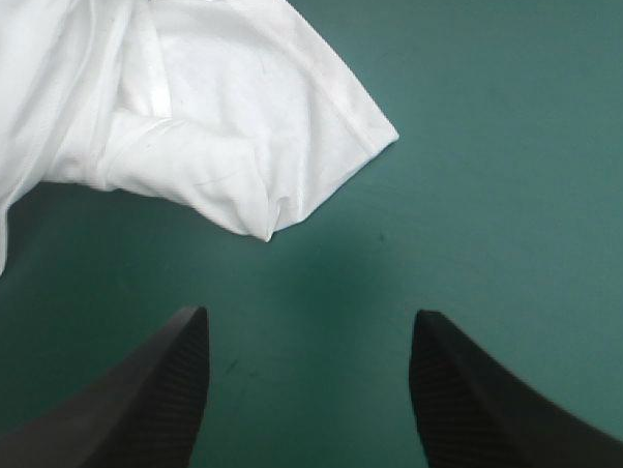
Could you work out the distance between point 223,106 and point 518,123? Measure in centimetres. Close to 16.9cm.
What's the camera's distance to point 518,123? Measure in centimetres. The camera is 29.1cm from point 518,123.
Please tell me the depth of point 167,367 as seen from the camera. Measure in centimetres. Somewhere near 9.2cm.
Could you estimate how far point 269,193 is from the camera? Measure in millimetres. 290mm.
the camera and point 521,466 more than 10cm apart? No.
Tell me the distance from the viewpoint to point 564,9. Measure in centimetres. Maybe 29.2cm.
